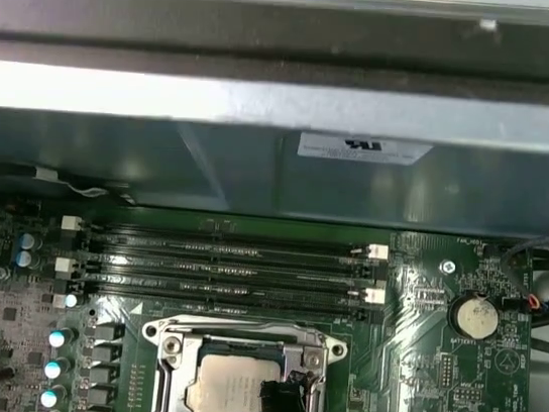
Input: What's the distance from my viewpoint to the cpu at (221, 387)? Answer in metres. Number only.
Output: 0.194
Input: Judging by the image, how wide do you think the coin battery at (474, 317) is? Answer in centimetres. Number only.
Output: 2.3
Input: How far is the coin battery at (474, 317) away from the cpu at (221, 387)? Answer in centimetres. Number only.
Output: 12.9
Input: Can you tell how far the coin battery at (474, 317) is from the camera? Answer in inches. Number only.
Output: 7.7
